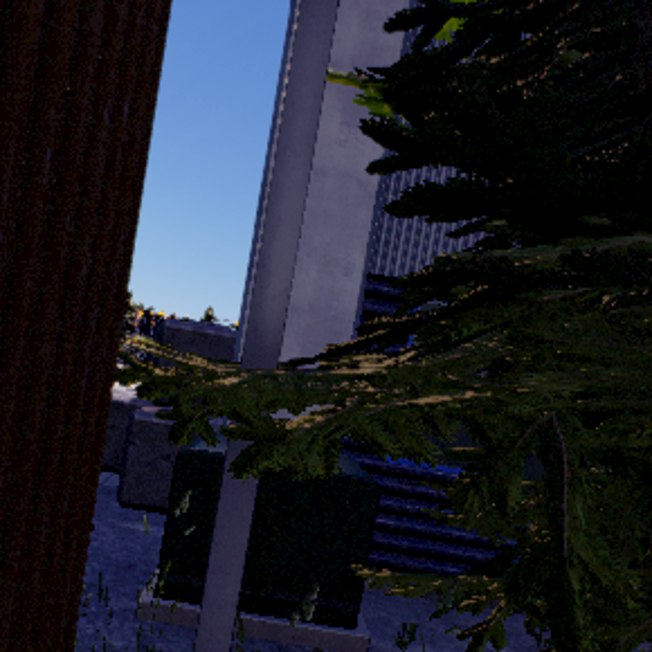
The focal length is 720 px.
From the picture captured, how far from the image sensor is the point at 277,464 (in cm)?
249

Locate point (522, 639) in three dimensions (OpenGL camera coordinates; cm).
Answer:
(149, -241, -530)

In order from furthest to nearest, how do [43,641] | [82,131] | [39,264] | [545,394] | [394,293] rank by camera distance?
[394,293] > [545,394] > [43,641] > [82,131] > [39,264]

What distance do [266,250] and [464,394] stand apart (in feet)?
5.11

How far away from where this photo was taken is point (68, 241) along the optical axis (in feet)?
4.96

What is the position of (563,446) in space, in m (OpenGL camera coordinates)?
(0.89, -0.47, -2.73)

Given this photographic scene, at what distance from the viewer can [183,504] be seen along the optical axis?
3912mm

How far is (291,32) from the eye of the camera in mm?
6248

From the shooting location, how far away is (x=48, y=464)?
5.11 ft

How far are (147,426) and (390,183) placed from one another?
322cm

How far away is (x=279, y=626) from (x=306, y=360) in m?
1.72

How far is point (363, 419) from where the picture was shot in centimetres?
285

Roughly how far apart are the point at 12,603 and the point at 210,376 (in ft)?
5.19

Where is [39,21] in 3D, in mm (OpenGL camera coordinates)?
(-469, 483, -1219)

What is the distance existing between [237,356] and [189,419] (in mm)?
3439

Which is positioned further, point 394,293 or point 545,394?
point 394,293

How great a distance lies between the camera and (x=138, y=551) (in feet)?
19.1

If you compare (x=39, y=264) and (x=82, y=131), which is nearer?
(x=39, y=264)

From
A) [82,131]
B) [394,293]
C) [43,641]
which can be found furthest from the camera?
[394,293]

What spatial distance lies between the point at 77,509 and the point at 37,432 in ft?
1.68

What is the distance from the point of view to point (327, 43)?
354cm

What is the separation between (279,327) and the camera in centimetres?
342
